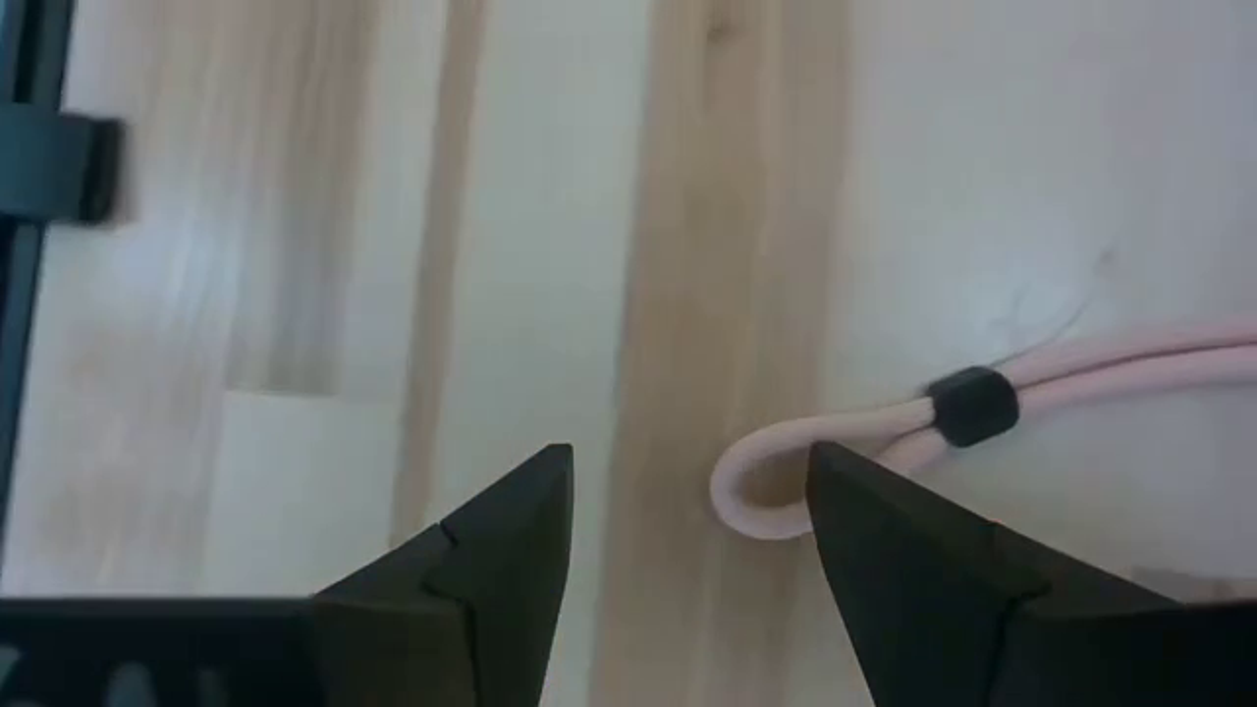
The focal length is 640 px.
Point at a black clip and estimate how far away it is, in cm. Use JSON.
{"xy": [59, 146], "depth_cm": 13.9}
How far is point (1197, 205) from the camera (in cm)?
10.4
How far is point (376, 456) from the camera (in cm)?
12.8
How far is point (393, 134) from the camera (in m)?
0.132
